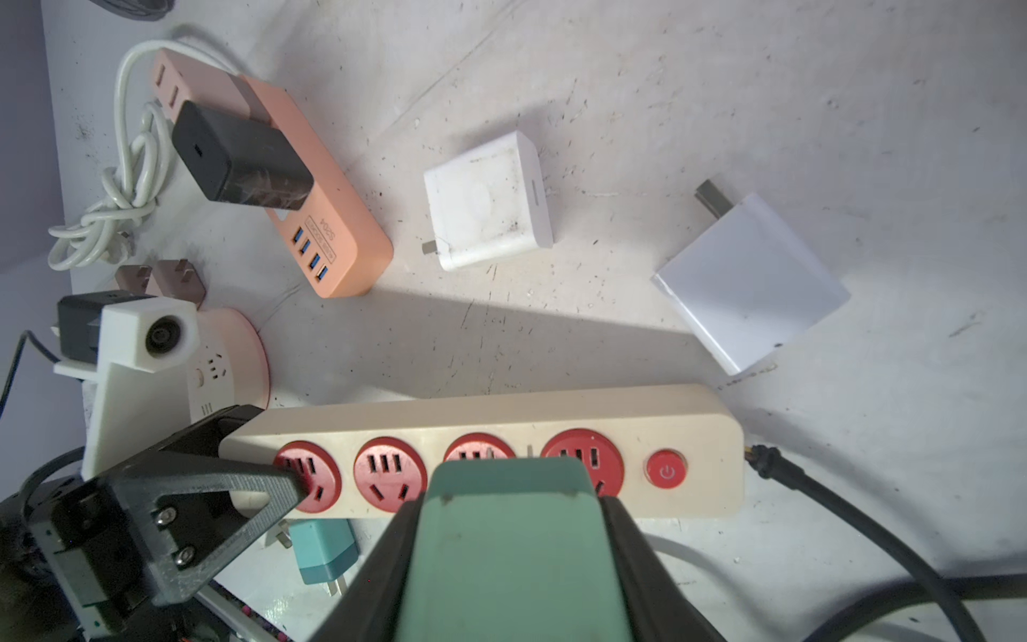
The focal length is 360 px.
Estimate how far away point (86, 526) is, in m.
0.167
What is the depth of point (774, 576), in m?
0.172
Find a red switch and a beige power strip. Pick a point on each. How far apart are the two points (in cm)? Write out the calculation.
Red switch: pixel (665, 466), depth ≈ 13.6 cm
Beige power strip: pixel (650, 420), depth ≈ 13.6 cm
Difference across the image ≈ 1.7 cm
Depth difference = 13.6 - 13.6 = 0.0 cm
Distance = √(difference across the image² + depth difference²) = √(1.7² + 0.0²) = 1.7 cm
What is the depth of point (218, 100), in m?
0.209
